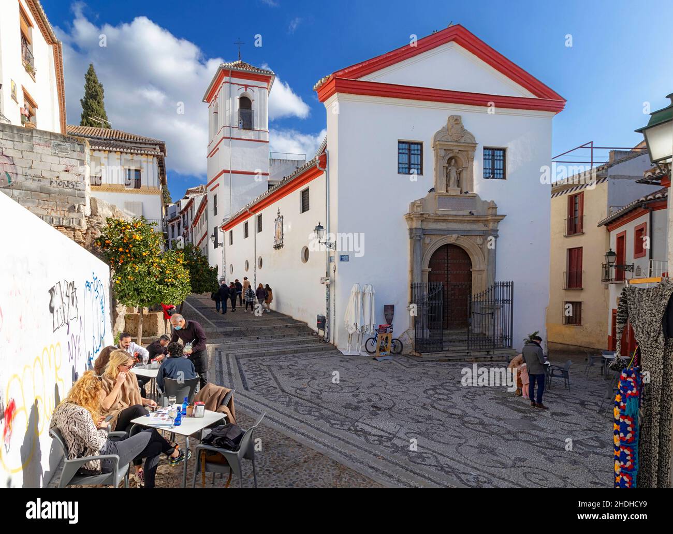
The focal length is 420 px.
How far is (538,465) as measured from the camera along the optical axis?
5.46 metres

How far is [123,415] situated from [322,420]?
3168mm

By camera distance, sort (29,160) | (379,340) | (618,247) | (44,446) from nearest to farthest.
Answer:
1. (44,446)
2. (29,160)
3. (379,340)
4. (618,247)

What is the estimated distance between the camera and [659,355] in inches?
153

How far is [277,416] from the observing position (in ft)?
23.2

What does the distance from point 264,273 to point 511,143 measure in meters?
12.2

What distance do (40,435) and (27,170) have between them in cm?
749

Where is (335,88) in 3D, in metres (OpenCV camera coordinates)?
(-0.02, -5.46, 12.91)

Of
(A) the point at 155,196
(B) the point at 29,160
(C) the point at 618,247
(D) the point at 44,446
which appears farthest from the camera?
(A) the point at 155,196

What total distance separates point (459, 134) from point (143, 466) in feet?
42.6

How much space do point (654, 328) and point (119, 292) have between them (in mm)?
9874

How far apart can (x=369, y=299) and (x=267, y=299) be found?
23.2 ft

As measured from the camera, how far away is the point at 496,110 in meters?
14.5

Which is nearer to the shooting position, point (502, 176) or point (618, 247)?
point (502, 176)

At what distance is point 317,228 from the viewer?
13.0 meters

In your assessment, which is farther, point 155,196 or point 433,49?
point 155,196

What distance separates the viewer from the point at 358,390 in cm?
883

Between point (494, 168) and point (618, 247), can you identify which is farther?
point (618, 247)

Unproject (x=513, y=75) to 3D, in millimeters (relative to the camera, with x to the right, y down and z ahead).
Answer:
(6177, -6693, 14711)

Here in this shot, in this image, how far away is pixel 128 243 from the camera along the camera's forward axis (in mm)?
9984

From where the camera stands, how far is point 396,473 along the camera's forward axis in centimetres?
511

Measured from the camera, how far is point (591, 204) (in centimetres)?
2062

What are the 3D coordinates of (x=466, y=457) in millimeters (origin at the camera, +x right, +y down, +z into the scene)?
(1747, 2560, 5672)
